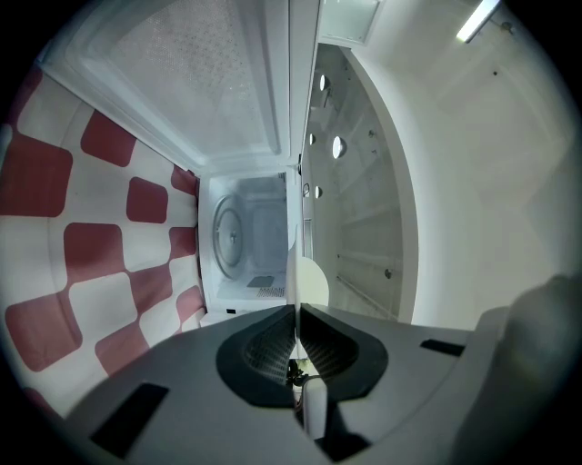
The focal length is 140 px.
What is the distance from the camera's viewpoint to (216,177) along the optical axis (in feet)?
0.905

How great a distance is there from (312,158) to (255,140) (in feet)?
18.730

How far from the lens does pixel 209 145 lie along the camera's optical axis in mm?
190

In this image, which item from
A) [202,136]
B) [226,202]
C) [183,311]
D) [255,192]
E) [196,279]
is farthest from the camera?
[255,192]

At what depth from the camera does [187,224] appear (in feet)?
0.850

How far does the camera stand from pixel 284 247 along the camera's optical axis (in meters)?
0.537

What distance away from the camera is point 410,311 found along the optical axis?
101.8 centimetres

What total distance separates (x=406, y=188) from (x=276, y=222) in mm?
1414

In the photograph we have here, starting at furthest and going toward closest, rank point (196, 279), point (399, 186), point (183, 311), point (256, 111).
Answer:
point (399, 186) > point (196, 279) > point (183, 311) > point (256, 111)

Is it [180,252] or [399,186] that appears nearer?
[180,252]

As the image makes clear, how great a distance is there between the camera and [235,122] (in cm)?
14.9

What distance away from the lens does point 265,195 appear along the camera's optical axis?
1.623 ft

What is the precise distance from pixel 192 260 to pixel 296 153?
1.033 ft

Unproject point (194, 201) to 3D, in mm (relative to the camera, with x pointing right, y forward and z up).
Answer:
(-232, 278, 82)

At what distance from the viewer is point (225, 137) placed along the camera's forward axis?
17.8 cm

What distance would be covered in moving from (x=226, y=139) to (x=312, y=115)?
5.883 metres

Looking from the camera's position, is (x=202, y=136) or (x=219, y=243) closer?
(x=202, y=136)

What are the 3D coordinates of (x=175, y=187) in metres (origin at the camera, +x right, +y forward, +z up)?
(-0.234, 0.216, 0.096)

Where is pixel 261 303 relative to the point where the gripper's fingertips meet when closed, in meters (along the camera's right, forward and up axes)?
(-0.075, 0.166, -0.095)

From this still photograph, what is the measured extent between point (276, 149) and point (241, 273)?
0.381m

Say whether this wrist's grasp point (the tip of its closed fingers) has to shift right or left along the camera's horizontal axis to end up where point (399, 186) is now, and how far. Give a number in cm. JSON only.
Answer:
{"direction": "right", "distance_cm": 113.2}

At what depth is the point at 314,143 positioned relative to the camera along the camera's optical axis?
490.1cm

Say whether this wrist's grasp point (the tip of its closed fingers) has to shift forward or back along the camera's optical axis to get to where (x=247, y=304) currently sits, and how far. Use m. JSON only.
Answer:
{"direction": "forward", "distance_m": 0.166}

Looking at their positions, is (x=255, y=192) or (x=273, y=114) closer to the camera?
(x=273, y=114)

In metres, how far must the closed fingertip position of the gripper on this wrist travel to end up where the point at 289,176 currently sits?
0.245

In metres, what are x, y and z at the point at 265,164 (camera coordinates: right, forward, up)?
(-0.055, 0.255, 0.143)

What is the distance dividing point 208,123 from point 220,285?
33.5 cm
